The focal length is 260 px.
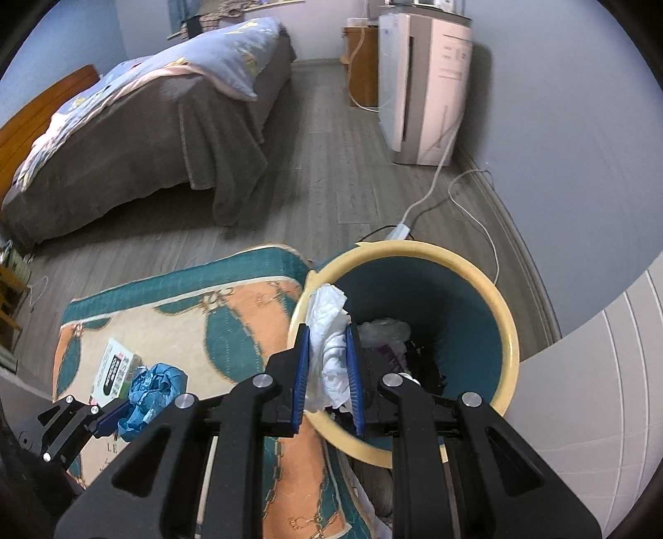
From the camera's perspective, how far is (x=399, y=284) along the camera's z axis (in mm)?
354

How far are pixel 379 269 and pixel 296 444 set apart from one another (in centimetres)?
23.2

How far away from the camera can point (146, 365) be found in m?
0.271

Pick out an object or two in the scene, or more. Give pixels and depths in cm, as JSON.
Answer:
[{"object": "bin", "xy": [511, 344], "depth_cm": 22.7}]

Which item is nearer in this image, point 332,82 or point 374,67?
point 374,67

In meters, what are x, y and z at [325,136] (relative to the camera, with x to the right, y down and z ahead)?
(-0.012, -0.603, 1.027)

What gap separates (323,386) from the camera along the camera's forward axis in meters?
0.105

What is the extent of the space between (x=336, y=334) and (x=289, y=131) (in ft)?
3.982

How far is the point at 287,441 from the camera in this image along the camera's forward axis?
21.3cm

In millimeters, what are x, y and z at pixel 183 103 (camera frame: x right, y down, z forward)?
(-351, -407, 444)

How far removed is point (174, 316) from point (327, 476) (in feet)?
0.922

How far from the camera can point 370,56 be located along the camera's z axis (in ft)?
3.171

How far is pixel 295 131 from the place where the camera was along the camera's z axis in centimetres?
108.3

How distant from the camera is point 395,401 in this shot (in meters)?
0.071

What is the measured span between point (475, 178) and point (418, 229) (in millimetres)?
340

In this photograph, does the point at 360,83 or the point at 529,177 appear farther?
the point at 360,83

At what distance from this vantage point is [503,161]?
1.888 ft
